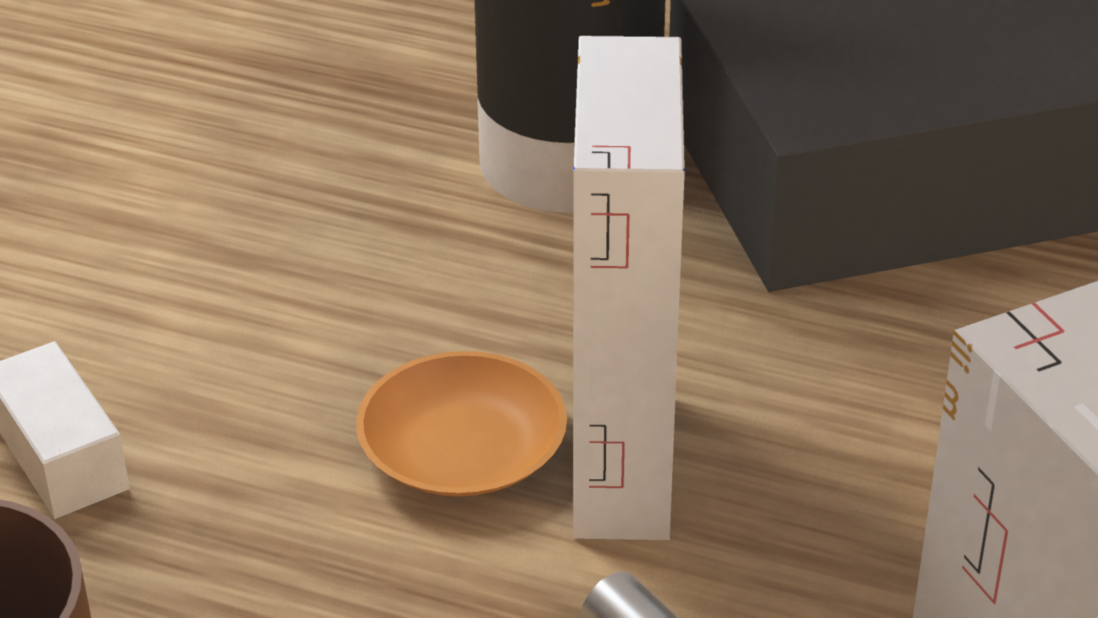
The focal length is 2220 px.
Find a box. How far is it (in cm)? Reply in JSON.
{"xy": [626, 284], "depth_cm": 79.4}
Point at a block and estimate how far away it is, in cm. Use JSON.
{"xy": [59, 431], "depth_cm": 88.1}
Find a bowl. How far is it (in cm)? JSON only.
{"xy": [461, 423], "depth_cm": 92.5}
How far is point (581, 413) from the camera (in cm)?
83.4
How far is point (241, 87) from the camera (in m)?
1.128
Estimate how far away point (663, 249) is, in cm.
78.4
